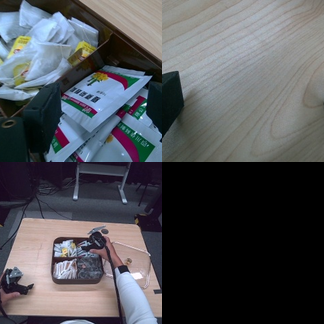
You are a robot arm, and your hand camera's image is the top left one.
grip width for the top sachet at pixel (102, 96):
3.0 in
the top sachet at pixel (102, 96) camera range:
5.4 in
